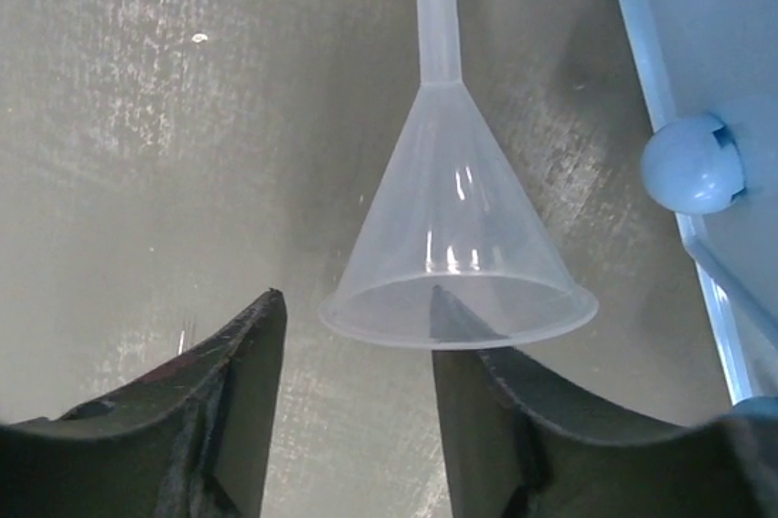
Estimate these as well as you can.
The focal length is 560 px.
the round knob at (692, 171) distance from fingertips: 0.084 m
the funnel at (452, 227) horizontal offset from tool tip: 0.023 m to the right
